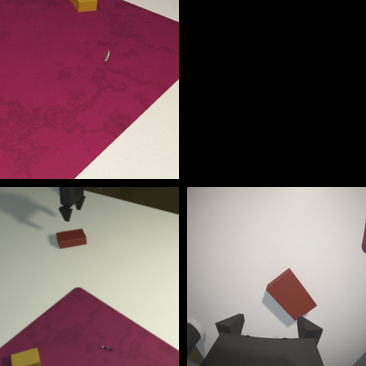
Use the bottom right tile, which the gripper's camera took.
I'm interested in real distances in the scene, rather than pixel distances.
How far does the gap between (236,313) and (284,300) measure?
126 millimetres

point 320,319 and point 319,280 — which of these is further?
point 320,319

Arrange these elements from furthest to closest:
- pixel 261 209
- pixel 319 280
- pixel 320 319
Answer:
pixel 320 319 → pixel 319 280 → pixel 261 209

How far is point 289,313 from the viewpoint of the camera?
0.18 metres

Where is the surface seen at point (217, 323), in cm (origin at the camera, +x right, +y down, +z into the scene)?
(-6.1, 4.9, 8.4)

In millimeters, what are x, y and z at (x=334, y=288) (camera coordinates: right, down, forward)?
(130, 27, 201)

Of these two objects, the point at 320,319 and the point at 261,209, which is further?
the point at 320,319

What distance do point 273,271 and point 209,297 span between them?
6.73 inches

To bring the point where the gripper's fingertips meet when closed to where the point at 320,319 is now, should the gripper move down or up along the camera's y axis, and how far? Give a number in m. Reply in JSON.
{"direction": "down", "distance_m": 0.048}

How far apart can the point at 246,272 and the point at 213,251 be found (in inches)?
3.51

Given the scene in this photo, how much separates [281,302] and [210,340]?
0.998 feet

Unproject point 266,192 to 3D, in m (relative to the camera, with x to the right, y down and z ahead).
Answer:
(-0.023, -0.171, 0.155)

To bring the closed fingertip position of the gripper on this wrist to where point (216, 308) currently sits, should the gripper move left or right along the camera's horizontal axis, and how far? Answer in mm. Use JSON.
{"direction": "left", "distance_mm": 143}

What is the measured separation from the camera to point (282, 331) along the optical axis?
228mm

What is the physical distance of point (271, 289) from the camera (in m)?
0.17

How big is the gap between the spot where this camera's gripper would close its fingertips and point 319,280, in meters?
0.13

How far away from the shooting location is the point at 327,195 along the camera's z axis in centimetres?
15.2

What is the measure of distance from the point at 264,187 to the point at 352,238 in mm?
225

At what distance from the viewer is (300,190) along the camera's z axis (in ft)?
0.50

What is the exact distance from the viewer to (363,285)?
0.656 feet

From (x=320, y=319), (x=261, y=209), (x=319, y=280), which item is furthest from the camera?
(x=320, y=319)

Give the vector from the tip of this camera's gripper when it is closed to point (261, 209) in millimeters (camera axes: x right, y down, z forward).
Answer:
(-21, -190, 33)

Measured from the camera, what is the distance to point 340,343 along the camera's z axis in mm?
251

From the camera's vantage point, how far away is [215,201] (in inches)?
6.10

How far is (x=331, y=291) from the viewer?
0.666ft

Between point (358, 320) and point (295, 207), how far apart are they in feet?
1.21
